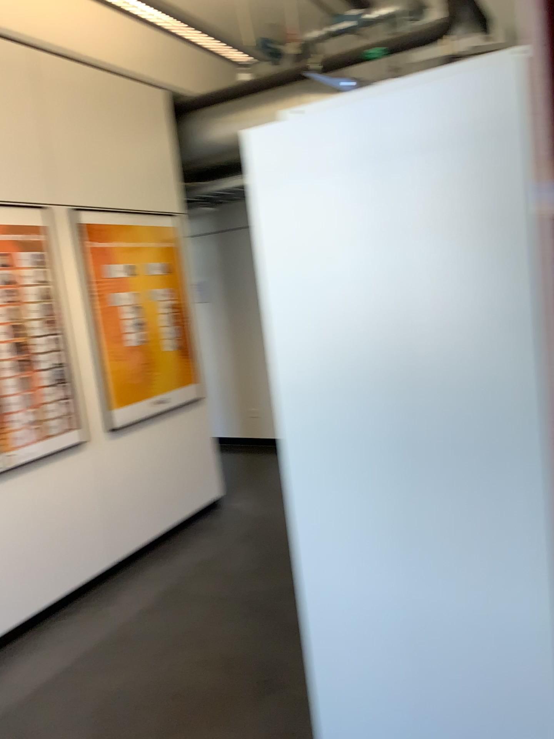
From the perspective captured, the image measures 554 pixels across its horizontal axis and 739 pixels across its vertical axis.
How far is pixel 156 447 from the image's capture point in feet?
12.8

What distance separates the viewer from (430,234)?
1.06 m

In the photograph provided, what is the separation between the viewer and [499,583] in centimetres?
110

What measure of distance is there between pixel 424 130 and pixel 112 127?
3.07 m

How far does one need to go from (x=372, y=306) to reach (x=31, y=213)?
2529mm

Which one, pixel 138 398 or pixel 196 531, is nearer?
pixel 138 398

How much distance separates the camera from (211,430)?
173 inches

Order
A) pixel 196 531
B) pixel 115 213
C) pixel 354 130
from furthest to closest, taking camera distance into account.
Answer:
1. pixel 196 531
2. pixel 115 213
3. pixel 354 130

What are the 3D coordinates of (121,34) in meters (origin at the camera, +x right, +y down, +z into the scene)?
(-0.91, -1.93, 3.64)

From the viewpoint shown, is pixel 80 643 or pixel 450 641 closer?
pixel 450 641

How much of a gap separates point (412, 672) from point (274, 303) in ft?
2.58

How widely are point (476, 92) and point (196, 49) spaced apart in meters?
3.73

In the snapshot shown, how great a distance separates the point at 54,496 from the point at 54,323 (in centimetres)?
91

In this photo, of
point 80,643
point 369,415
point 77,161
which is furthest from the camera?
point 77,161

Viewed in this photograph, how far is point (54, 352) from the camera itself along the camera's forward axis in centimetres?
322

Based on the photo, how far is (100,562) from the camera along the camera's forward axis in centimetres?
349

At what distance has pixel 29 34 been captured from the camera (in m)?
3.14

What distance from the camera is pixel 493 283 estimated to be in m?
1.02

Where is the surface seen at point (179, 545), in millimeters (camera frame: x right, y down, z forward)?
(-610, 1161, 3883)

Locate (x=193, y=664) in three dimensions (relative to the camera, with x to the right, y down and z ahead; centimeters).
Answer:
(-36, 130, 266)

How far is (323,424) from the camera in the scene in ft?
3.99

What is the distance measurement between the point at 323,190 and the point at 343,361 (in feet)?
1.05
